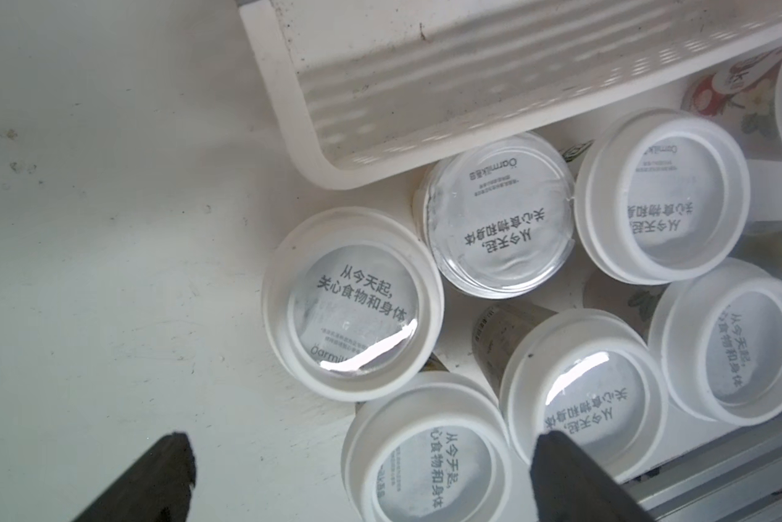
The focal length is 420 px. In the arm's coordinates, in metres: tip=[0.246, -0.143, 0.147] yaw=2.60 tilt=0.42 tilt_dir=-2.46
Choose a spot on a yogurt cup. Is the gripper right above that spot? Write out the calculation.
Yogurt cup: pixel (350, 282)
Where the gripper would land: (340, 341)
Error right in the image ≈ 0.005 m
Error up in the image ≈ 0.021 m
Image right, in the arm's axes = (cos(yaw), sin(yaw)) = (cos(2.60), sin(2.60)) = (-0.857, 0.516)
Image up, in the arm's axes = (-sin(yaw), cos(yaw)) = (-0.516, -0.857)
Move = error right × image right + error up × image up = 0.005 × (-0.857, 0.516) + 0.021 × (-0.516, -0.857) = (-0.015, -0.015) m
New position = tip + move = (0.246, -0.143) + (-0.015, -0.015) = (0.231, -0.158) m
Length of the move = √((-0.015)² + (-0.015)²) = 0.021 m
Lined up (within 0.02 m)? 0.021 ≥ 0.02, so no
